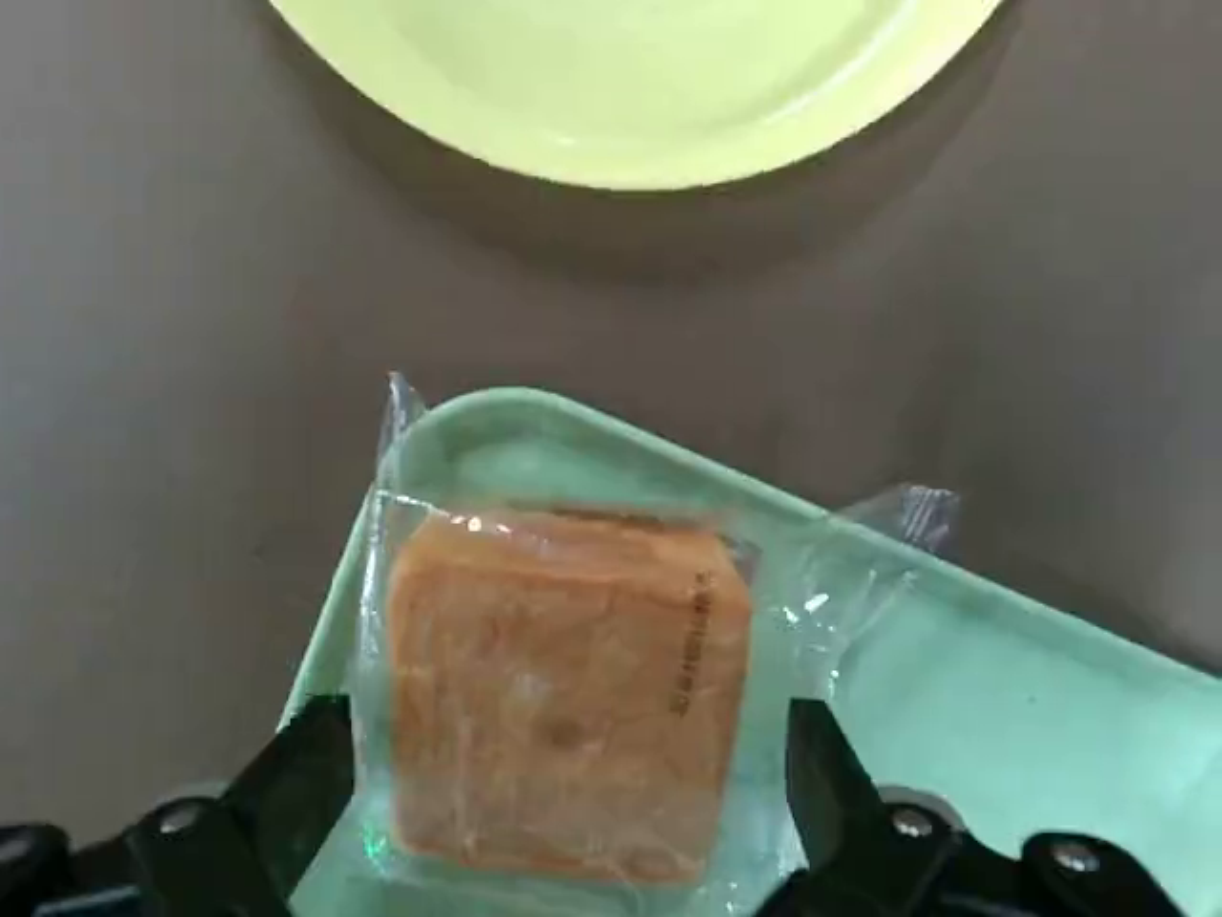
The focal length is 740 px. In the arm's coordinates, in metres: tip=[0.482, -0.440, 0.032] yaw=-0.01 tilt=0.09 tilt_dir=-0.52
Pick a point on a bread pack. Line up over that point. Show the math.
Bread pack: pixel (554, 698)
Going straight down, the gripper lands at: (575, 709)
Error right in the picture ≈ -0.004 m
Error up in the picture ≈ 0.008 m
Picture right, in the arm's axes = (cos(yaw), sin(yaw)) = (cos(-0.01), sin(-0.01)) = (1.000, -0.010)
Picture up, in the arm's axes = (-sin(yaw), cos(yaw)) = (0.010, 1.000)
Move = error right × picture right + error up × picture up = -0.004 × (1.000, -0.010) + 0.008 × (0.010, 1.000) = (-0.004, 0.008) m
Goal = tip + move = (0.482, -0.440) + (-0.004, 0.008) = (0.478, -0.432) m
Distance to move = √((-0.004)² + 0.008²) = 0.009 m
Lined up to begin with (within 0.02 m)? 0.009 < 0.02, so yes
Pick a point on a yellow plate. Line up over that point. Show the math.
Yellow plate: pixel (650, 75)
Going straight down, the gripper lands at: (575, 709)
Error right in the picture ≈ 0.019 m
Error up in the picture ≈ 0.134 m
Picture right, in the arm's axes = (cos(yaw), sin(yaw)) = (cos(-0.01), sin(-0.01)) = (1.000, -0.010)
Picture up, in the arm's axes = (-sin(yaw), cos(yaw)) = (0.010, 1.000)
Move = error right × picture right + error up × picture up = 0.019 × (1.000, -0.010) + 0.134 × (0.010, 1.000) = (0.020, 0.134) m
Goal = tip + move = (0.482, -0.440) + (0.020, 0.134) = (0.502, -0.306) m
Distance to move = √(0.020² + 0.134²) = 0.135 m
Lined up to begin with (within 0.02 m)? 0.135 ≥ 0.02, so no
